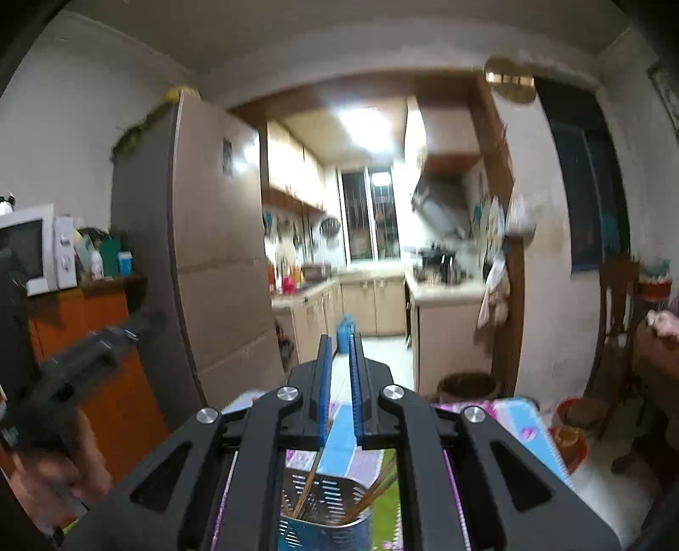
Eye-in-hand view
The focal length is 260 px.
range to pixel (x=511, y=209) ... 1052 mm
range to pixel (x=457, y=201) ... 1963 mm
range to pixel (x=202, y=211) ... 840 mm
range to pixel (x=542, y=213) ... 1036 mm
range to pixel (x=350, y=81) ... 1149 mm
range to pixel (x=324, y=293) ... 2403 mm
